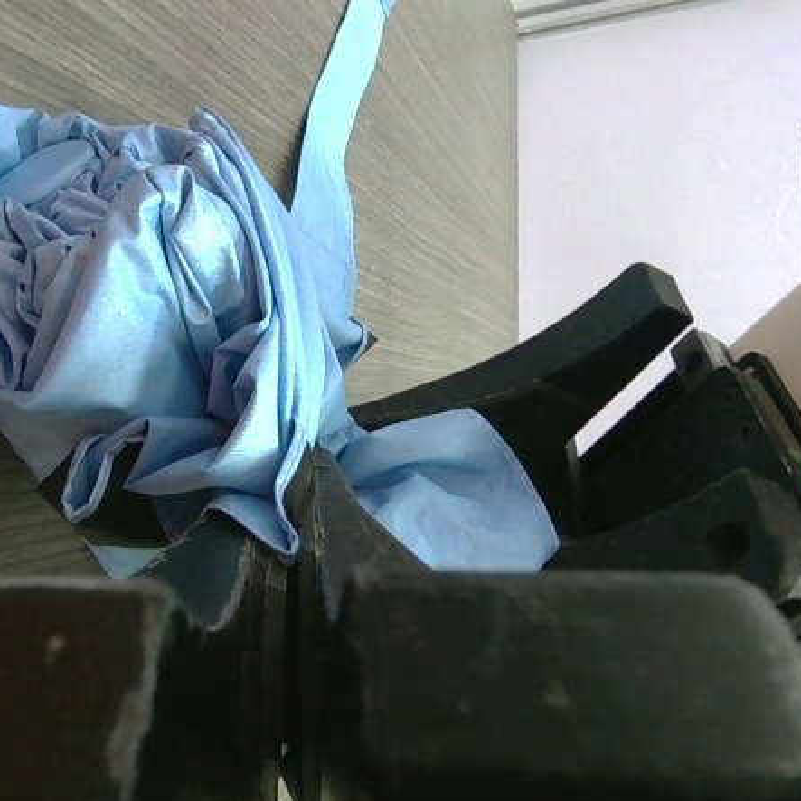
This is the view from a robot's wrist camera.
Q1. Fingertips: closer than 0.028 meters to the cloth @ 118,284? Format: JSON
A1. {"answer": false}

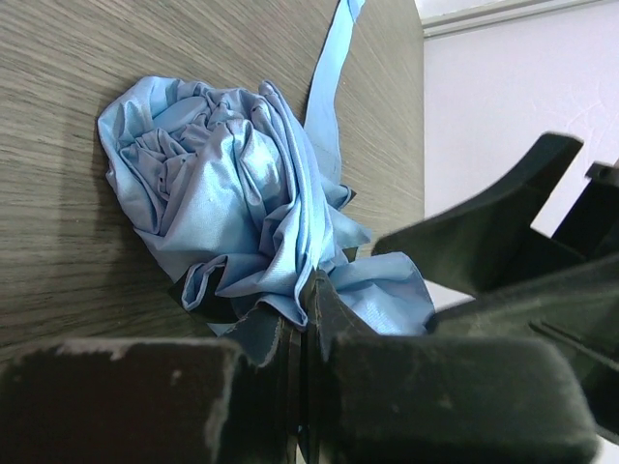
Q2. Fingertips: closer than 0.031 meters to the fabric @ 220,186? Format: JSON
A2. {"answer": false}

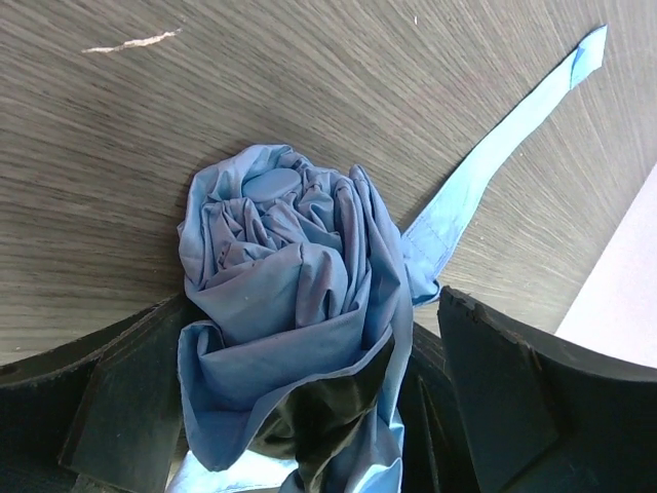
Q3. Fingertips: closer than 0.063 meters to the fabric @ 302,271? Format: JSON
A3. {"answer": true}

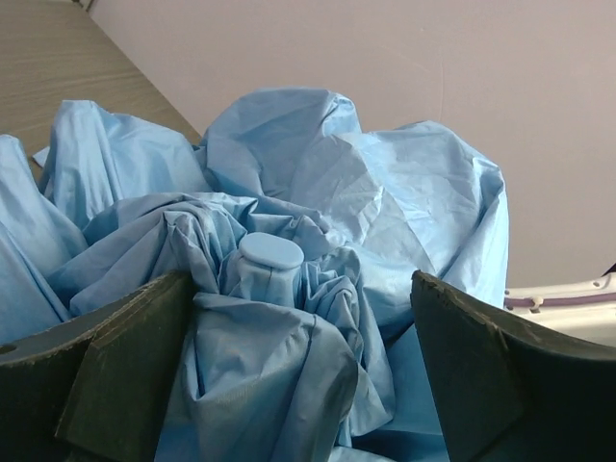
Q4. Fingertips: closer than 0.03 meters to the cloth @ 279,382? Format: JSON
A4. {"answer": false}

